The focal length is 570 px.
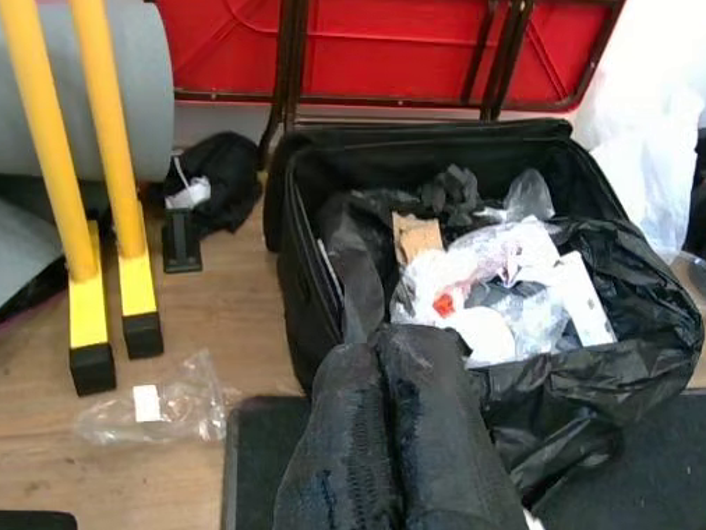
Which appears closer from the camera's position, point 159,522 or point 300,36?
point 159,522

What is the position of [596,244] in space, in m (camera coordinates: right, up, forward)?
(0.351, 0.029, 0.810)

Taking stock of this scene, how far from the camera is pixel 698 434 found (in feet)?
2.77

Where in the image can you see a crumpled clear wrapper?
(156, 405)

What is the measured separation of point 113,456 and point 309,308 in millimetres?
313

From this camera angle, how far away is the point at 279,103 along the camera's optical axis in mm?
975

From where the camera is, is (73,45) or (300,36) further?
(300,36)

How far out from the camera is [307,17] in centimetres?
91.0

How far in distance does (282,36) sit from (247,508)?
0.70 metres

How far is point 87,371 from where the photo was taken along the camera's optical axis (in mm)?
752

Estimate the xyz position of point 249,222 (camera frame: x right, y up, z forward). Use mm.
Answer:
(-199, 83, 1098)

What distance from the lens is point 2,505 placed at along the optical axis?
65.0 centimetres

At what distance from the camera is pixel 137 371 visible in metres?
0.81

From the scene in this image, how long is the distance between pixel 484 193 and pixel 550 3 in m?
0.41

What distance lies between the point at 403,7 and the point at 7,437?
890mm

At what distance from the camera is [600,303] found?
0.79m

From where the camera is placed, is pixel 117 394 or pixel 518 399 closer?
pixel 518 399

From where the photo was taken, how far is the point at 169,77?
816mm
